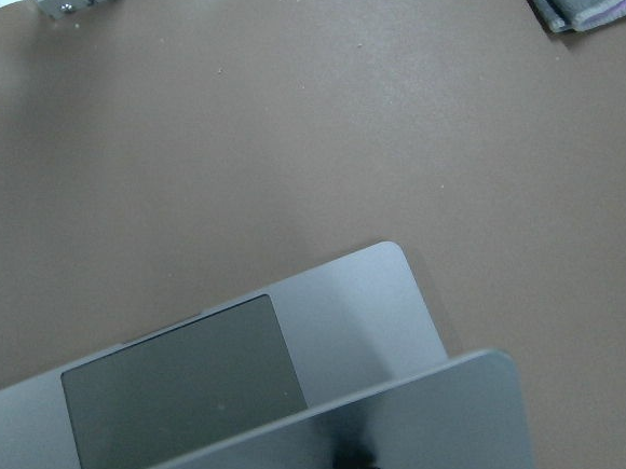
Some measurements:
the depth at point (525, 164)? A rough figure will do. Use a full sentence.
Measured from the camera, point (525, 164) is 31cm away.

Give the depth of point (524, 214) relative to the camera. A rough figure will do. Use a full sentence.
The estimated depth of point (524, 214) from the camera is 30cm.

How far away from the viewer does point (122, 380) sit? A rough figure will do. Use a full sentence.
From where the picture was taken, point (122, 380) is about 30cm away.

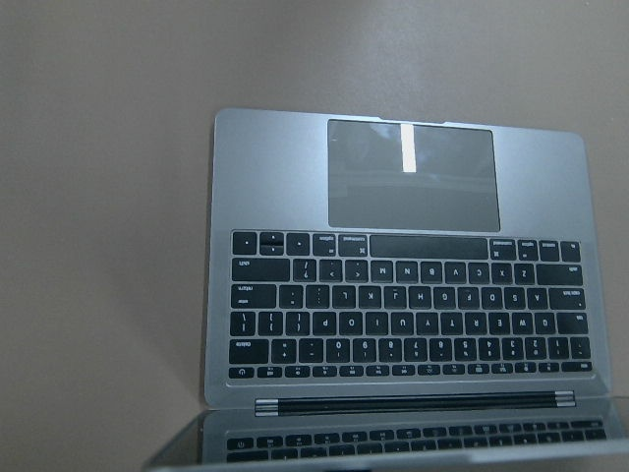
the depth at point (354, 128)? A rough figure will do. Use a full sentence.
Measured from the camera, point (354, 128) is 36cm away.

Give the depth of point (94, 384) relative to the camera. A rough figure will do. Use a full sentence.
The estimated depth of point (94, 384) from the camera is 30cm.

How far away from the viewer does point (119, 273) sit? A rough figure will do. Use a full sentence.
From where the picture was taken, point (119, 273) is about 32cm away.

